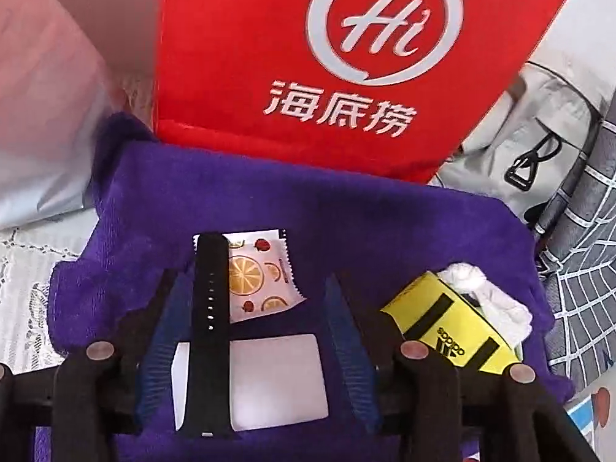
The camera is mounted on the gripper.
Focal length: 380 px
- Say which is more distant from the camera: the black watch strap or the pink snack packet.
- The pink snack packet
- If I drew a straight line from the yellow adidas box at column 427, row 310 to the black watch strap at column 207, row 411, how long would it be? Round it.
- Roughly 16 centimeters
